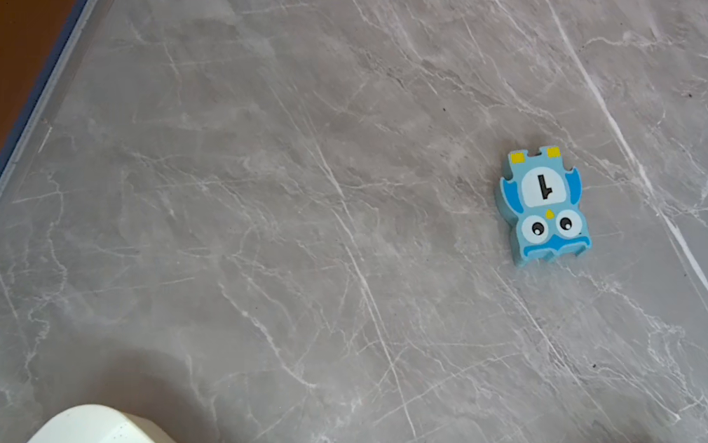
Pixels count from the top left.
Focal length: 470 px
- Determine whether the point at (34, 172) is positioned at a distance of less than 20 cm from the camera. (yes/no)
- No.
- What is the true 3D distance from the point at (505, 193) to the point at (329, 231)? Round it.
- It comes to 12 cm.
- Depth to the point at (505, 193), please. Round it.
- Somewhere near 29 cm.
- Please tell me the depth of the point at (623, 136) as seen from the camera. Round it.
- The camera is 32 cm from the point at (623, 136).
